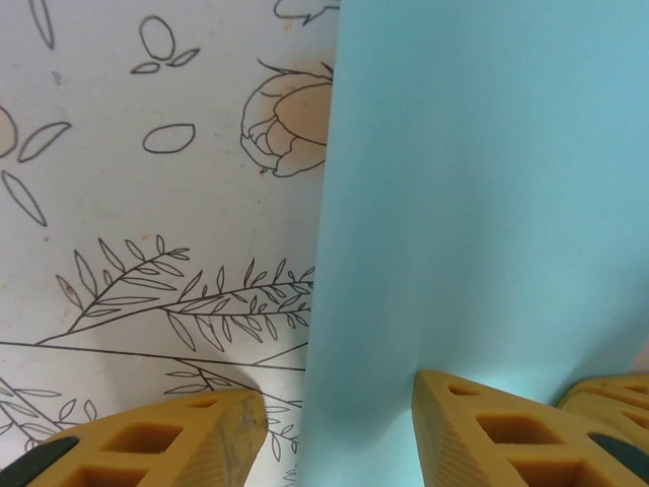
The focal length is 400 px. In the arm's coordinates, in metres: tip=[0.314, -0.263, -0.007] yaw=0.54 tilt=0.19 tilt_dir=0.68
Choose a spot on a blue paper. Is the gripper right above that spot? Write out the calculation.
Blue paper: at (483, 246)
Where the gripper would land: (328, 392)
Gap right in the picture ≈ 0.032 m
Gap up in the picture ≈ 0.036 m
Picture right, in the arm's axes = (cos(yaw), sin(yaw)) = (cos(0.54), sin(0.54)) = (0.858, 0.514)
Picture up, in the arm's axes = (-sin(yaw), cos(yaw)) = (-0.514, 0.858)
Move = gap right × picture right + gap up × picture up = 0.032 × (0.858, 0.514) + 0.036 × (-0.514, 0.858) = (0.009, 0.047) m
New position = tip + move = (0.314, -0.263) + (0.009, 0.047) = (0.323, -0.216) m
Distance to move = √(0.009² + 0.047²) = 0.048 m
Lined up (within 0.02 m)? 0.048 ≥ 0.02, so no
